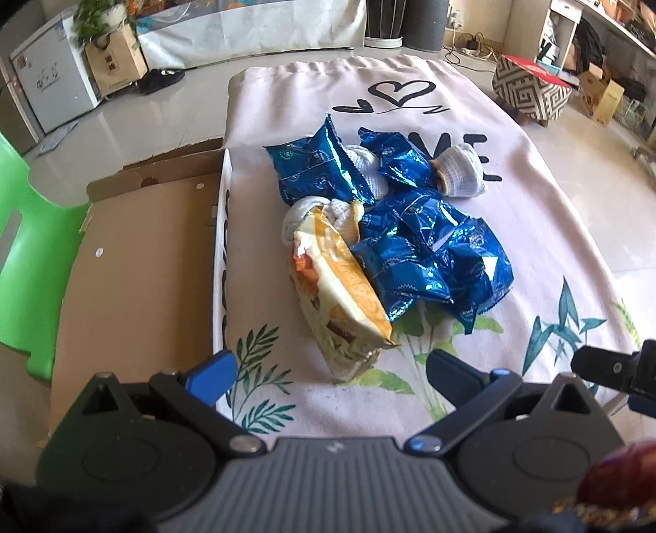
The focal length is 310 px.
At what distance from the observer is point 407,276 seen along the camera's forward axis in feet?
0.708

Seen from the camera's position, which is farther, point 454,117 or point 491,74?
point 491,74

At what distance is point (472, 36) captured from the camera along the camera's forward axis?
1338mm

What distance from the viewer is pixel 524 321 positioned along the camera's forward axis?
0.257 metres

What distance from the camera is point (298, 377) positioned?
0.240 m

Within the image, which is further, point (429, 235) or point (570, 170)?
point (570, 170)

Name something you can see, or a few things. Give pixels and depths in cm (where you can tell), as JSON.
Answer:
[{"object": "green plastic chair", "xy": [23, 263]}, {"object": "pale printed cloth", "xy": [533, 230], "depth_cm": 31.7}, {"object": "flat brown cardboard sheet", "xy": [135, 267], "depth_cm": 27.9}]

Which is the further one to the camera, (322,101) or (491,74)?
(491,74)

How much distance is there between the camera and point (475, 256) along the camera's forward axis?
227mm

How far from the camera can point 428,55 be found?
1.297 metres

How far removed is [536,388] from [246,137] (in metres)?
0.386

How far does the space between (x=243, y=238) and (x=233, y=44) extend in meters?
1.533

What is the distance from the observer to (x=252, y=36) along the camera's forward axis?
45.15 inches

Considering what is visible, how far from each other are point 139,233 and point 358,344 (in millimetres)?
284

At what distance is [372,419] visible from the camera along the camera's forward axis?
0.221 m

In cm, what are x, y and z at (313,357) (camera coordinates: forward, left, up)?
(24.8, 1.8, -6.3)

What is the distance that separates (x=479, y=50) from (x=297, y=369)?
7.078 ft

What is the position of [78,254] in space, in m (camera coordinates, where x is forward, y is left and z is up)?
(0.285, 0.327, 0.035)
